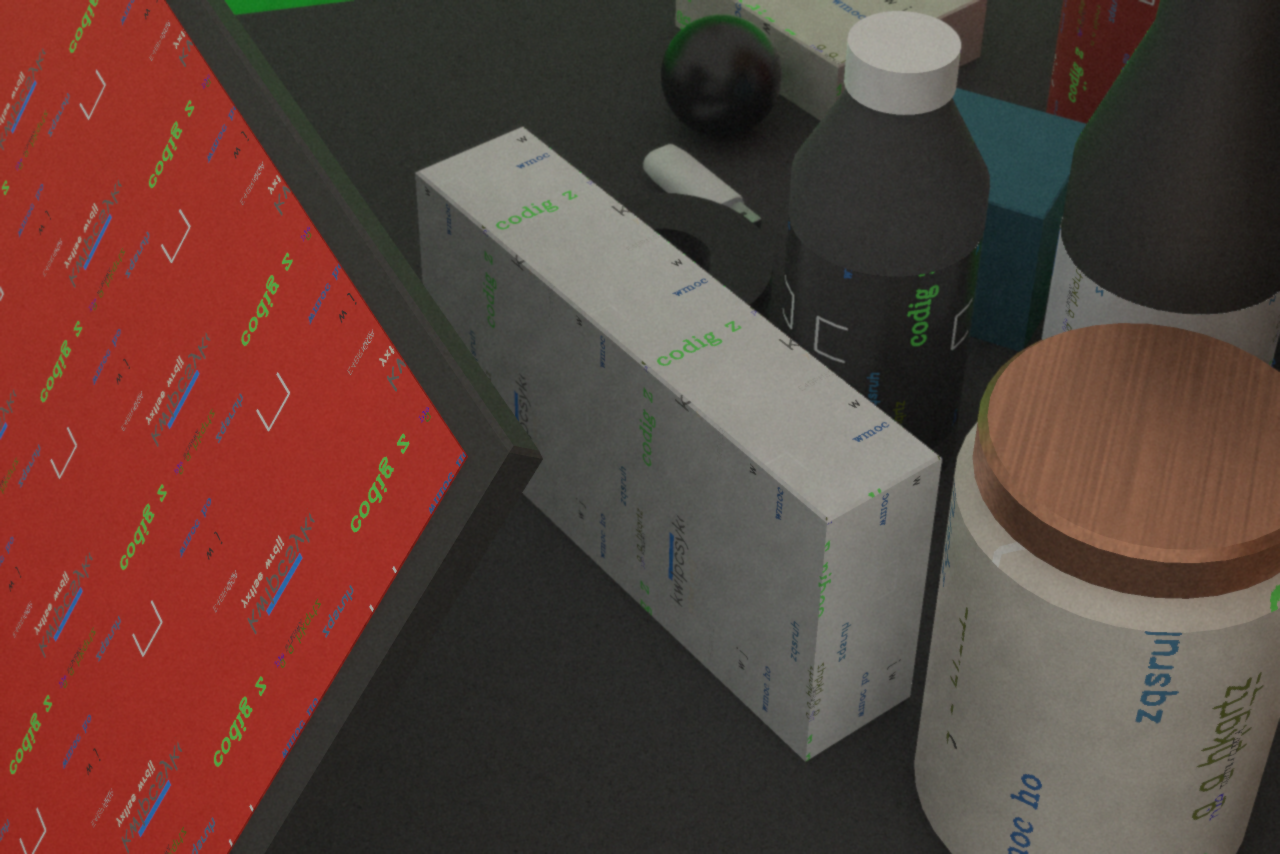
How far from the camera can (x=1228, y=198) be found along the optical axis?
0.551m

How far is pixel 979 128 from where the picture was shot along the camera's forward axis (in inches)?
28.91

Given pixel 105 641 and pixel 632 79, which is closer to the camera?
pixel 105 641

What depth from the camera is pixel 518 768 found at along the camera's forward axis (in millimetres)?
609

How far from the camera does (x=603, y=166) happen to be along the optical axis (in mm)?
809

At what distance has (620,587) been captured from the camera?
658mm

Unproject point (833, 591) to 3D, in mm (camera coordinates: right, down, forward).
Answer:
(48, 41, 571)

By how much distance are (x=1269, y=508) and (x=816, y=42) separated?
36.2 cm

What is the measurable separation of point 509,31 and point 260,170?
39.2cm

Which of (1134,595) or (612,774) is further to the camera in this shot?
(612,774)

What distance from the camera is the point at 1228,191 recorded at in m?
0.550

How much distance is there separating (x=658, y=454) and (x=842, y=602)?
6.6 cm

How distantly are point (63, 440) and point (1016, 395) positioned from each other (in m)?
0.222

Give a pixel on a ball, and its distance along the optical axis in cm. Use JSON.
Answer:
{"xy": [721, 75], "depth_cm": 79.2}

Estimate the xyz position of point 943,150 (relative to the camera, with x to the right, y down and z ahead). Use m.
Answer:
(0.081, -0.074, 0.617)

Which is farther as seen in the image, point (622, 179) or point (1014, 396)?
point (622, 179)

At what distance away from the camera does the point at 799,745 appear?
61.0cm

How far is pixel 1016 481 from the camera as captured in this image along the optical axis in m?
0.505

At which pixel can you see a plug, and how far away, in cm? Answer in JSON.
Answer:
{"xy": [692, 179], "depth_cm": 78.7}
